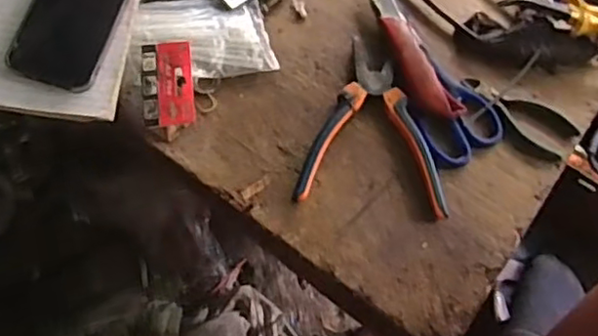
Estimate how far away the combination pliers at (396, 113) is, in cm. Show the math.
Opposite edges: (357, 38), (442, 220)
Real size parallel to the image plane ~ 18.8 cm
Size in pixels = sqrt((442 - 357)**2 + (220 - 38)**2) = 201 px
Focal length ~ 630 px
Distance = focal length * real size / size in pixels = 630 * 18.8 / 201 = 58.9 cm
